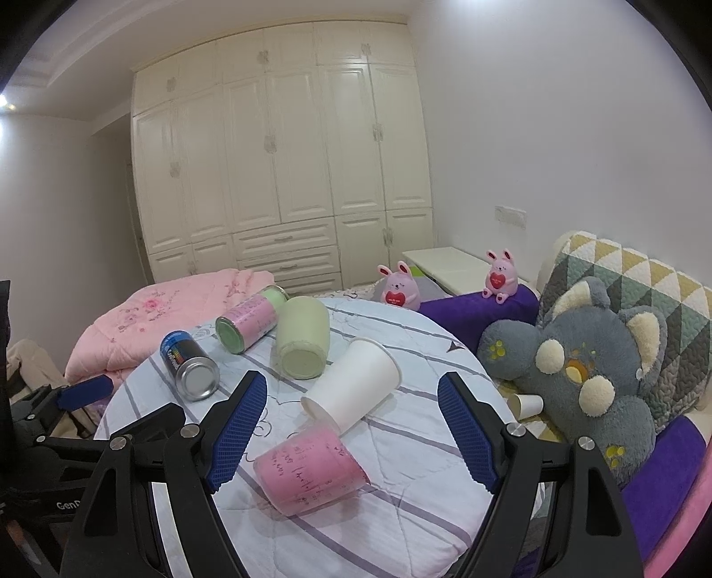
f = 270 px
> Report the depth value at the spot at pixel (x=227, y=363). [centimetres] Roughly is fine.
Roughly 38 centimetres.
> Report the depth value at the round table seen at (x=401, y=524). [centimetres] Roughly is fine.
Roughly 15 centimetres.
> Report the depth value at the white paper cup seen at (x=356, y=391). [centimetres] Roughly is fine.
Roughly 24 centimetres.
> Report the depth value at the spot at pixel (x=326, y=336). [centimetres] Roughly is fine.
Roughly 35 centimetres.
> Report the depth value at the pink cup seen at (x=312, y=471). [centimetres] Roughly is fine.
Roughly 16 centimetres.
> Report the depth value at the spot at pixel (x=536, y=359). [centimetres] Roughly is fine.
Roughly 59 centimetres.
